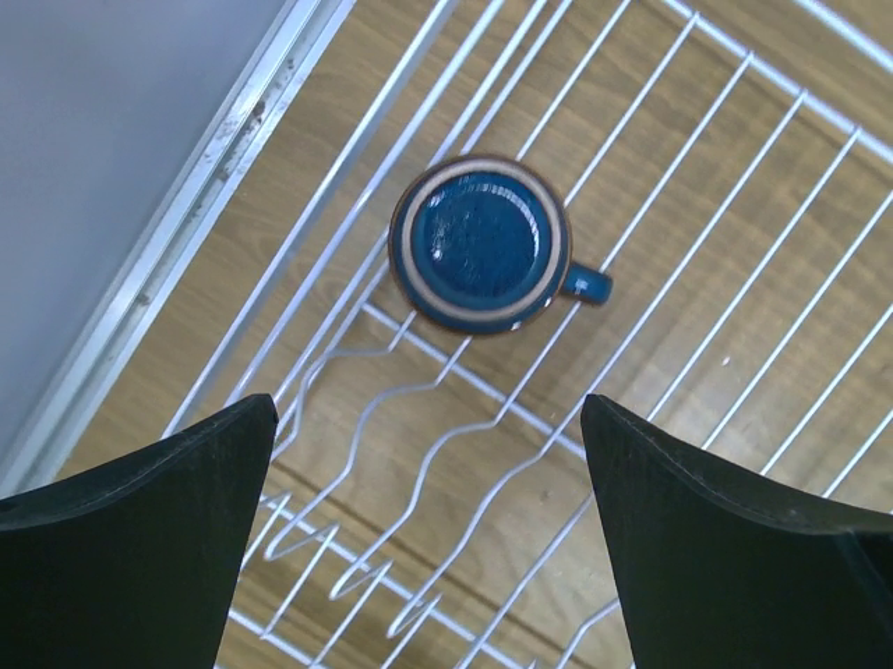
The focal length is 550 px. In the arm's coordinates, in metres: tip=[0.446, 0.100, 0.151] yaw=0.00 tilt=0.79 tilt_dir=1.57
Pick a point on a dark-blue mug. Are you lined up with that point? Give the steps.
Dark-blue mug: at (479, 243)
Going straight down, the gripper lands at: (437, 356)
Gap right in the image ≈ 0.016 m
Gap up in the image ≈ 0.047 m
Image right, in the arm's axes = (cos(yaw), sin(yaw)) = (cos(0.00), sin(0.00)) = (1.000, 0.000)
Image up, in the arm's axes = (-sin(yaw), cos(yaw)) = (0.000, 1.000)
Move = gap right · image right + gap up · image up = 0.016 · (1.000, 0.000) + 0.047 · (0.000, 1.000) = (0.016, 0.047) m
Target = tip + move = (0.446, 0.100) + (0.016, 0.047) = (0.462, 0.147) m
Length of the move = √(0.016² + 0.047²) = 0.050 m
Lined up (within 0.02 m)? 0.050 ≥ 0.02, so no
